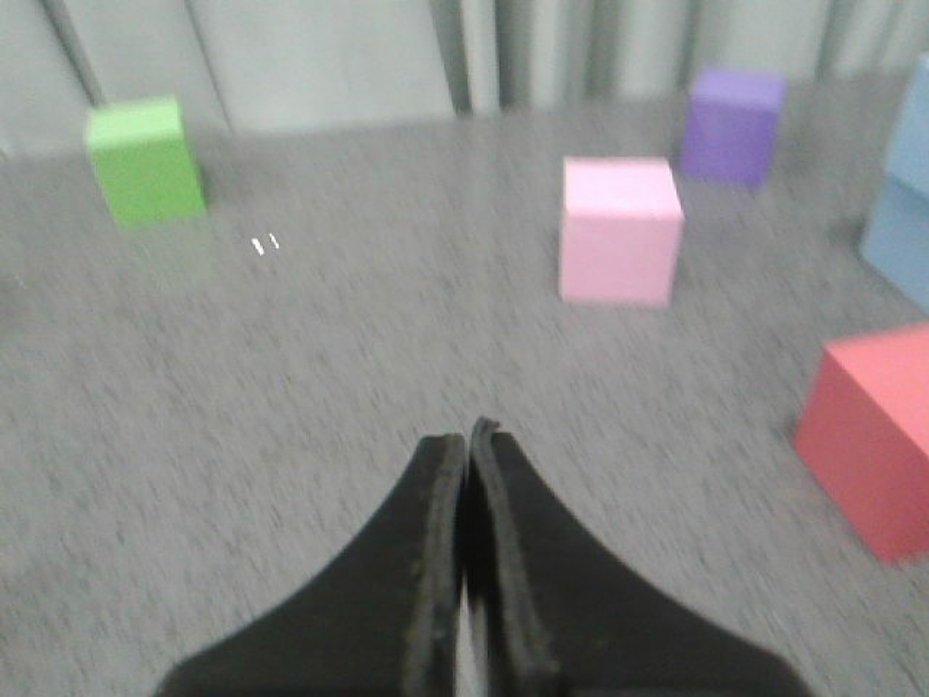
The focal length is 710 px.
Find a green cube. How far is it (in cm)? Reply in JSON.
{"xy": [142, 161], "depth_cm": 48.5}
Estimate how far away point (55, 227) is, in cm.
51.1
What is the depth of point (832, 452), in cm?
30.2
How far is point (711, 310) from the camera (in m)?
0.41
